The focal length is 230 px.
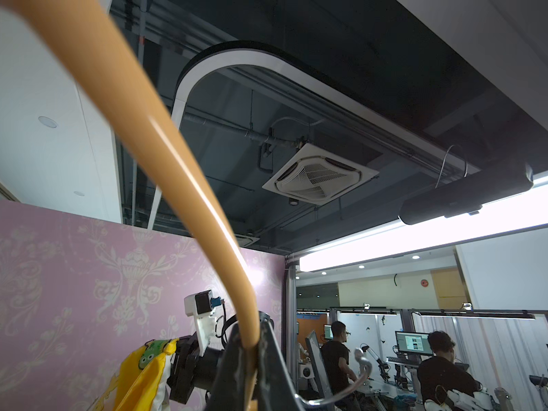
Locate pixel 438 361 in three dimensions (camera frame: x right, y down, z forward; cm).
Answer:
(149.9, 133.9, 230.0)

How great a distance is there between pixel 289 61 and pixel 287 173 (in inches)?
50.64

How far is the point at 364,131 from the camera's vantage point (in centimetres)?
240.6

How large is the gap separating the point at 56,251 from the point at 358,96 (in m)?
1.817

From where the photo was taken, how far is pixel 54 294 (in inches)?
21.12

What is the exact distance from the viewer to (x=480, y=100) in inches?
90.42

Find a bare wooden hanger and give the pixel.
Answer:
(170,160)

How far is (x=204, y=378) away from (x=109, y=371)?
38.1 cm

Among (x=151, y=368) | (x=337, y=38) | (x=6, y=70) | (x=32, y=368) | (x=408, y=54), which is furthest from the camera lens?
(x=408, y=54)

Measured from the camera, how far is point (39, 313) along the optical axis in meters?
0.511

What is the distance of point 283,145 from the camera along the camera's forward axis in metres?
2.366

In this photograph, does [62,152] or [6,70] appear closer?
[6,70]

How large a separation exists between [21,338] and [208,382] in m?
0.494

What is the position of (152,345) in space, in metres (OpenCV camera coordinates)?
(-0.208, 0.223, 0.376)

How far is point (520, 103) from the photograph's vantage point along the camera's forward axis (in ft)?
4.099

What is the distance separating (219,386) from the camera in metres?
0.063

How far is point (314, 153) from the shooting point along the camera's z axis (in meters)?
2.307

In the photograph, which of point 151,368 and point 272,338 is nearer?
point 272,338
